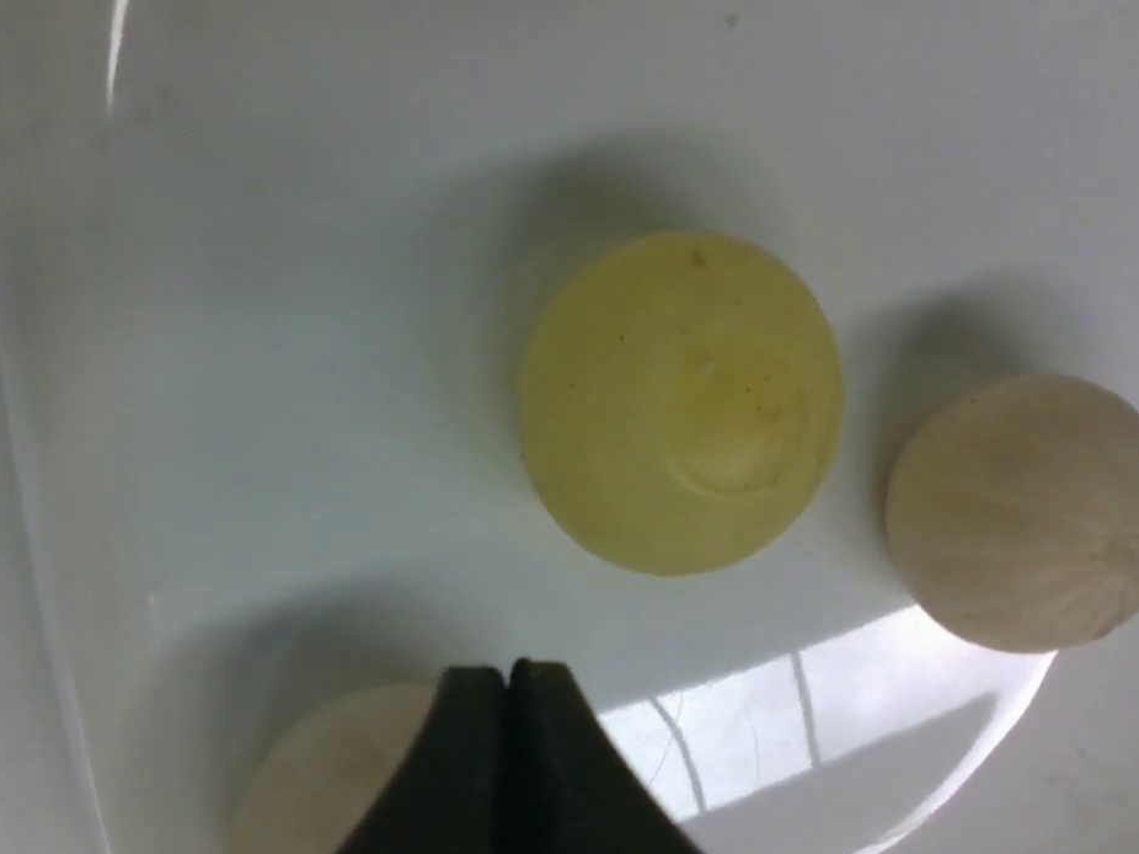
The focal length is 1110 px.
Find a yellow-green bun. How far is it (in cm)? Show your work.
Position in the image: (680, 373)
Edge pixels: (680, 233), (680, 574)
Apparent size = 574 − 233 = 341 px
Real size ≈ 5.4 cm
Depth = focal length × real size / apparent size = 1110 × 5.4 / 341 = 17.6 cm
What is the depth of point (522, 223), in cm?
19.1
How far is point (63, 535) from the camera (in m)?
0.179
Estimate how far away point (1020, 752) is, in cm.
24.8
